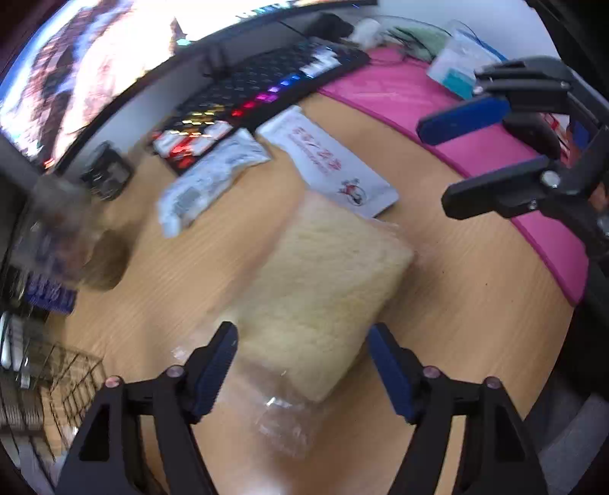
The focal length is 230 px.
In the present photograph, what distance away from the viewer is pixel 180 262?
0.18 metres

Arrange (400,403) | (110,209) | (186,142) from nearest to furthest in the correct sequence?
(400,403) < (186,142) < (110,209)

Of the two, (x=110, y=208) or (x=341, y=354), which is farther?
(x=110, y=208)

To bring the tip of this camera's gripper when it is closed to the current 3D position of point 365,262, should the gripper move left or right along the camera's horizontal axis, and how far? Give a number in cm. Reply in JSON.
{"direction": "right", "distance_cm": 3.5}

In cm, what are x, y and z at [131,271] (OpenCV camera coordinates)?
(-16.6, 1.2, 18.4)

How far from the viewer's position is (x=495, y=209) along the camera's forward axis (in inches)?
2.50

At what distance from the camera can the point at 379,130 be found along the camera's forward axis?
0.633 feet

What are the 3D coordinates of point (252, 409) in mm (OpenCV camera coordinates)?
(-32, 98, 127)

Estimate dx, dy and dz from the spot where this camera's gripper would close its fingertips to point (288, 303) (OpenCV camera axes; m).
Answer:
(-0.007, -0.011, -0.008)

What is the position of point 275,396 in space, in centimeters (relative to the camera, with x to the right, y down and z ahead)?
(-1.6, 8.6, 12.8)

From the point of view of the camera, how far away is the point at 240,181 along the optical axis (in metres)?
0.20

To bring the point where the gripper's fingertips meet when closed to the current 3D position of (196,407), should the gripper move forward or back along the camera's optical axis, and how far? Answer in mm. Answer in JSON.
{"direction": "back", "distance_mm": 74}

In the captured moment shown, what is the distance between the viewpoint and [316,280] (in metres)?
0.12

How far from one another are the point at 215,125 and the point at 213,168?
0.07 metres

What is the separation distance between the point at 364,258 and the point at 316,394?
3.08 inches

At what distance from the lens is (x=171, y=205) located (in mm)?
167

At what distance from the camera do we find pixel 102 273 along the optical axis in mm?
161

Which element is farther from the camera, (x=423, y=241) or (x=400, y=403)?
(x=423, y=241)

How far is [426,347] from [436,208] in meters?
0.10

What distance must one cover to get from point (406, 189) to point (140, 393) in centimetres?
20.2

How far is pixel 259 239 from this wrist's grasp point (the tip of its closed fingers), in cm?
7.0

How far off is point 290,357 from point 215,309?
7.2 cm

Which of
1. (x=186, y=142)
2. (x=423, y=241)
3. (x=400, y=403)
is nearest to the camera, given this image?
(x=400, y=403)

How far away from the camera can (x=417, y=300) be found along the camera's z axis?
5.31 inches

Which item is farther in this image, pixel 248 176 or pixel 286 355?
pixel 248 176

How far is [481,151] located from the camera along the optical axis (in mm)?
165

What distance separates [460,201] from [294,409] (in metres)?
0.14
